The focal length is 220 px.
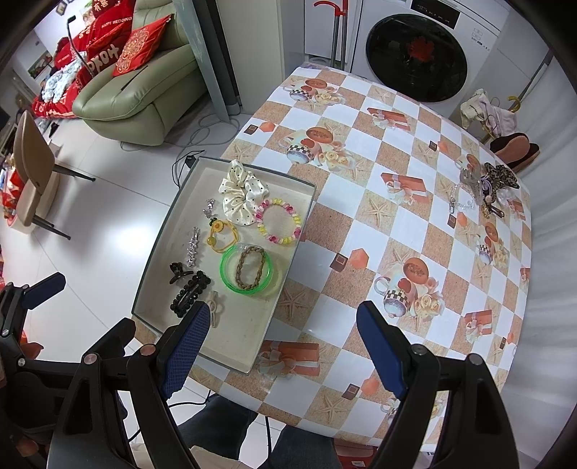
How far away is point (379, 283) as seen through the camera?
1.039ft

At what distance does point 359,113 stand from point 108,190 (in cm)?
143.2

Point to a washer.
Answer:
(415, 54)

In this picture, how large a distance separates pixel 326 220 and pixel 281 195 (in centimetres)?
8.2

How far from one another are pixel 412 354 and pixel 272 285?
261 mm

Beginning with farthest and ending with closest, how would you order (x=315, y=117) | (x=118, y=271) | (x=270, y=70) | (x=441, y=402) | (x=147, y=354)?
(x=118, y=271), (x=270, y=70), (x=315, y=117), (x=441, y=402), (x=147, y=354)

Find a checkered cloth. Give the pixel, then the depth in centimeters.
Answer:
[397, 224], 33.8 centimeters

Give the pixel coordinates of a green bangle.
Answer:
[247,272]

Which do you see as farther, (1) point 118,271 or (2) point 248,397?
(1) point 118,271

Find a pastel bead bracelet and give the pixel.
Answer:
[278, 222]

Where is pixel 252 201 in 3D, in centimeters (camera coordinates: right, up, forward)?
(-4.4, 6.6, 32.0)

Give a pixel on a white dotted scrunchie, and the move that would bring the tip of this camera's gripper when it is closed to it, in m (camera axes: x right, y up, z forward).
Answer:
(240,193), offset (-0.068, 0.119, 0.208)

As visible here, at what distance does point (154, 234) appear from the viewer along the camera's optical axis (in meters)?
0.960

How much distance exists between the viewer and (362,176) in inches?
14.22

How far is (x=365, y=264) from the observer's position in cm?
32.5

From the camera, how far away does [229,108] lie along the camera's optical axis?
40.16 inches

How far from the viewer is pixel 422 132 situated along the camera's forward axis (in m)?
0.380

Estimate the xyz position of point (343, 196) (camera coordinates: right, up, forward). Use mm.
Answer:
(100, 83, 354)

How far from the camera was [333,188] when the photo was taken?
358 mm

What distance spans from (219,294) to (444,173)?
49.2cm

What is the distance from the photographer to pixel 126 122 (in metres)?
0.748

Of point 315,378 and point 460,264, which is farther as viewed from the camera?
point 460,264

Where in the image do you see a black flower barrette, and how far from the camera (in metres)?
(189, 292), 0.311 metres
